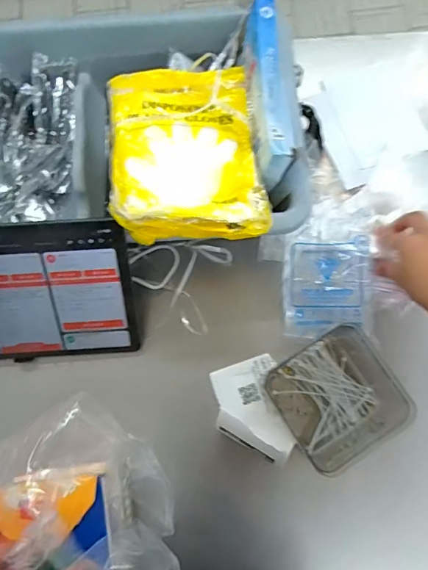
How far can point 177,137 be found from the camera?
45.1 cm

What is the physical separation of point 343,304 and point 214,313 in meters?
0.159

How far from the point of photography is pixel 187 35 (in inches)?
20.86

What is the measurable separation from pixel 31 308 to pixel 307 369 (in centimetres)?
31.6

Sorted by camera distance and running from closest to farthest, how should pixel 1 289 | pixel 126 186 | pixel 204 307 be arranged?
pixel 126 186
pixel 1 289
pixel 204 307

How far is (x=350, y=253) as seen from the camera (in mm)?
507

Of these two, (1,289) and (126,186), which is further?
(1,289)

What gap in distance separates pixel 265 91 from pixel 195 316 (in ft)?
0.847

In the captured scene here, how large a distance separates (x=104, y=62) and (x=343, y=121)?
1.074ft

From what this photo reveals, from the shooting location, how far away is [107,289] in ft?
1.568

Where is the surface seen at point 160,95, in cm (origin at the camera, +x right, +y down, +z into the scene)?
(-5.8, -20.6, 47.3)

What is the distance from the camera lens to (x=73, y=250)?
0.453 m

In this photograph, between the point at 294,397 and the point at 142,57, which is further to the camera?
the point at 142,57

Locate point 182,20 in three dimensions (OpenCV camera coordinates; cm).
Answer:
(-3.7, -31.5, 52.0)

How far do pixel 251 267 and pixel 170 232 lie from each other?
15.8cm

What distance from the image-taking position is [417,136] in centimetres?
57.3

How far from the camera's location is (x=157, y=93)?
474 mm

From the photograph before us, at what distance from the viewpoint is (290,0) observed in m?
1.774

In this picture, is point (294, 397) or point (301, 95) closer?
point (294, 397)

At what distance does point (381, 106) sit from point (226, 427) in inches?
18.29

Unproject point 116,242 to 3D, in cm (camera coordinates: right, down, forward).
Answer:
(-10.1, -4.4, 45.1)

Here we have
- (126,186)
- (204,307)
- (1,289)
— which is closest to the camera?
(126,186)

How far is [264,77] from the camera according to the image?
17.46 inches
